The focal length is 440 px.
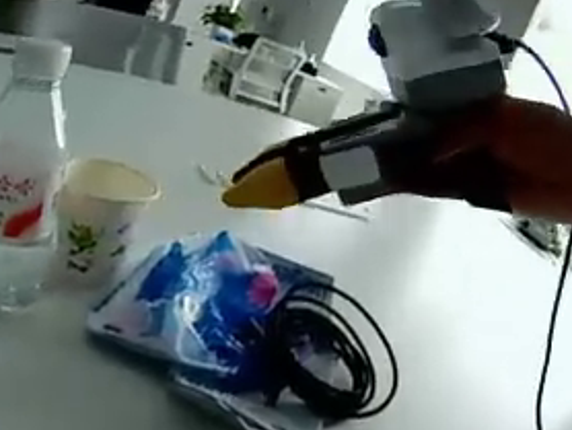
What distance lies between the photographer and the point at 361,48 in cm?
430.4

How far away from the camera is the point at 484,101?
219 mm

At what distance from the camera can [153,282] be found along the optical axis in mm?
292

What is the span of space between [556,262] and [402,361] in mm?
1428

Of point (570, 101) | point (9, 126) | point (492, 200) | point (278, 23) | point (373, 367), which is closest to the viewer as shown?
point (9, 126)

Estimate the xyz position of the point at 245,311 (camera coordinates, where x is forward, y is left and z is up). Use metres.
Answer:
(0.312, 0.029, -0.070)

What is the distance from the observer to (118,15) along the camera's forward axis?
102.8cm

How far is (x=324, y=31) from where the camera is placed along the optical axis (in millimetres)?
4856

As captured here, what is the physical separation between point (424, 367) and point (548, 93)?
2.932m

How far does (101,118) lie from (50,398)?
53.8cm

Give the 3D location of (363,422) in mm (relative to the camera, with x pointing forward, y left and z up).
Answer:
(295, -62, -152)

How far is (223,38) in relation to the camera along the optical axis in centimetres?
354.6

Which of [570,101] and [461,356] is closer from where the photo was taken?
[461,356]

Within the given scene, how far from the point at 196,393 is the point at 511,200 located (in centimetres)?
21.7

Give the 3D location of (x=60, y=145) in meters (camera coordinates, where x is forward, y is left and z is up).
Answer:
(0.215, 0.121, 0.043)

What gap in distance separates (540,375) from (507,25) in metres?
3.143

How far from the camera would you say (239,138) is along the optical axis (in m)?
0.827

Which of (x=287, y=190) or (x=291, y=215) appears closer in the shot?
(x=287, y=190)

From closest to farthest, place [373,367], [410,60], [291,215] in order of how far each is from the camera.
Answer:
[410,60], [373,367], [291,215]

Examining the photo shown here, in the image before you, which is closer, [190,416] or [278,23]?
[190,416]

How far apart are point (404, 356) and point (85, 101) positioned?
64.3 centimetres

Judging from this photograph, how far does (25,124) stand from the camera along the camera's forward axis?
0.196 metres

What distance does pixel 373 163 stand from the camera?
23.1cm
